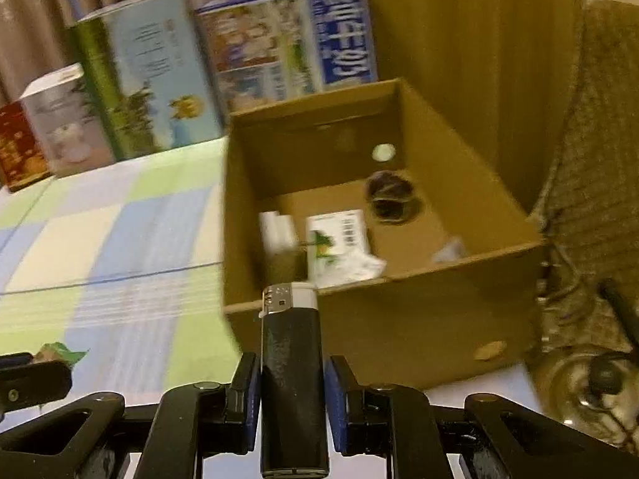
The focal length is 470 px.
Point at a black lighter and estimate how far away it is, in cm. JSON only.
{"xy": [294, 435], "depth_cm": 11.3}
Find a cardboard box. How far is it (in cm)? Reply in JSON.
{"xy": [59, 108], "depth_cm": 73.3}
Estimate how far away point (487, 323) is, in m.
0.32
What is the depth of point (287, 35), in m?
0.72
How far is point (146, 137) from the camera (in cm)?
78.9
